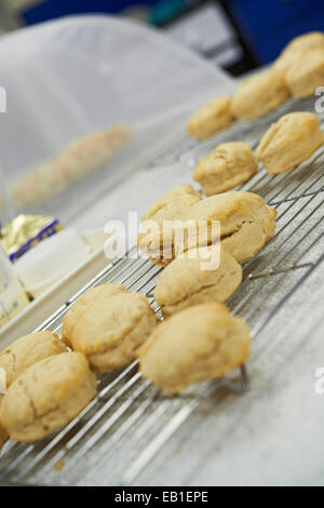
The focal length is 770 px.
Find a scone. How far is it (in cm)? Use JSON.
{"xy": [194, 347], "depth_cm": 42.0}
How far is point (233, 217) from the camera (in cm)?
51.7
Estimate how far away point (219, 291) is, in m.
0.48
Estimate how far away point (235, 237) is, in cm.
51.2
